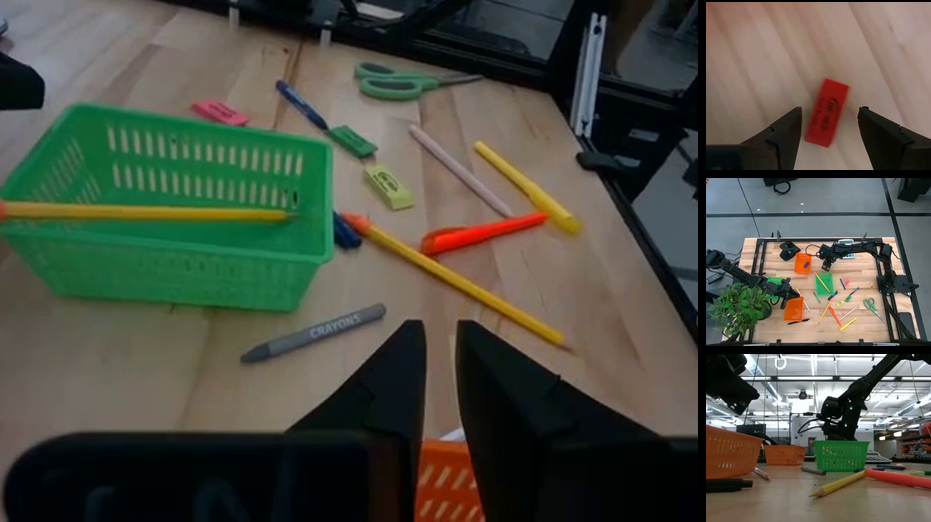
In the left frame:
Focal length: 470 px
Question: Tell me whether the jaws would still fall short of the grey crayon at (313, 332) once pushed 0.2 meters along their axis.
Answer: No.

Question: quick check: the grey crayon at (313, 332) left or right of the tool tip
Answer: Left.

